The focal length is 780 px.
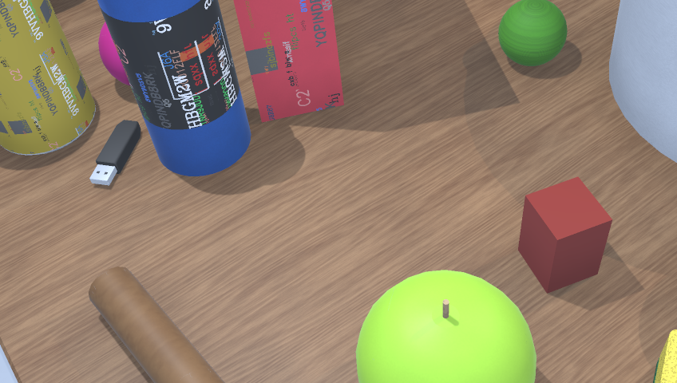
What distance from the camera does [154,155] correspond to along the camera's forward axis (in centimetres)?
49.0

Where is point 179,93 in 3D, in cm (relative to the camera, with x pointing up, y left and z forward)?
(5.3, 8.6, 42.4)

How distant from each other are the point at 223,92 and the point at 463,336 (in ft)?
0.684

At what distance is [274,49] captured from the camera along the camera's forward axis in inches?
18.08

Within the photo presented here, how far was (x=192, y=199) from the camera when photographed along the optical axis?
46.3 cm

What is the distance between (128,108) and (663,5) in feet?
1.086

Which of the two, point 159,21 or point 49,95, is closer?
point 159,21

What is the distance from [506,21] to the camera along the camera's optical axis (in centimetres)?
49.1

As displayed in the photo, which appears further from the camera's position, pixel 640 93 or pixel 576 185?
pixel 640 93

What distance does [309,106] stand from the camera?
0.498m

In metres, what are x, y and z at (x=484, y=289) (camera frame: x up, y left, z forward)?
(-0.041, -0.061, 0.327)

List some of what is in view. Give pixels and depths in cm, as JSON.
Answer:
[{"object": "block", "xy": [563, 234], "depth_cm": 36.6}, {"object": "ball", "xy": [532, 32], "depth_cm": 48.0}, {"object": "plug", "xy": [116, 152], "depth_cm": 48.0}]

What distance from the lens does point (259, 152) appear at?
1.586 ft

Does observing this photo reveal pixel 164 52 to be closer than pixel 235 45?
Yes

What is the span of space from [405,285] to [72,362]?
18.2 cm

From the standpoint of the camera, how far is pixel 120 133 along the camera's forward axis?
49.1cm

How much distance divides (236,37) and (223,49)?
0.136m

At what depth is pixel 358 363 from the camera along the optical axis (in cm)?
33.3
